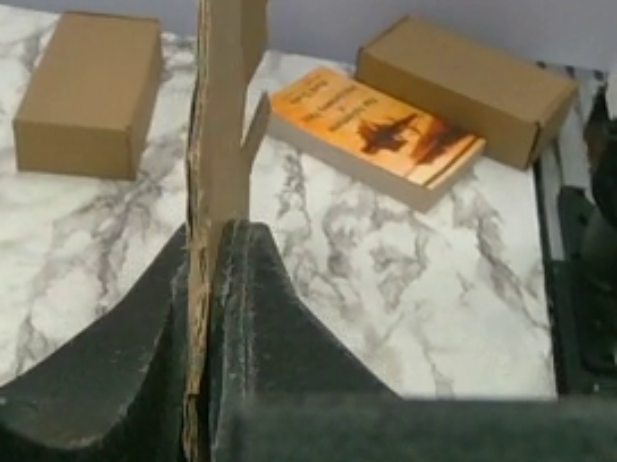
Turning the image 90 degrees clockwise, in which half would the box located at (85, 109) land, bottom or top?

top

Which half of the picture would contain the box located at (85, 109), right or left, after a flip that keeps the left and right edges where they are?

left

